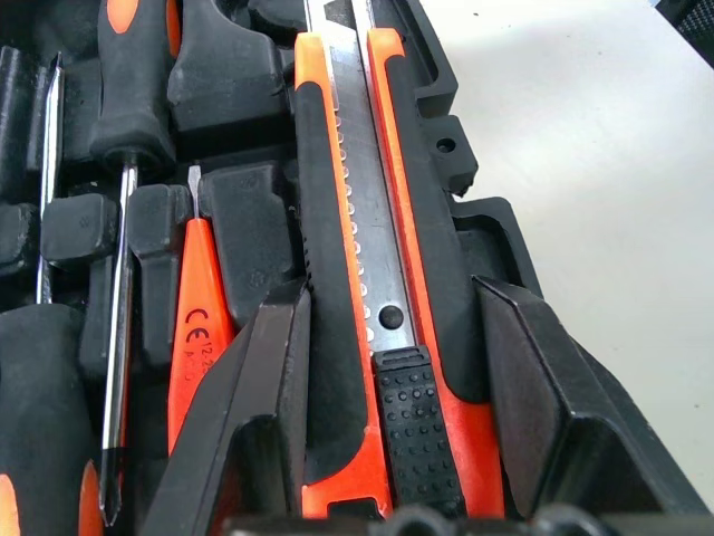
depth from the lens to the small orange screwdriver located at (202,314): 102 mm.
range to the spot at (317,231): 106 mm.
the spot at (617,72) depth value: 156 mm.
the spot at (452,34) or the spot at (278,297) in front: The spot at (278,297).
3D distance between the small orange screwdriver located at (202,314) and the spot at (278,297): 20 mm.
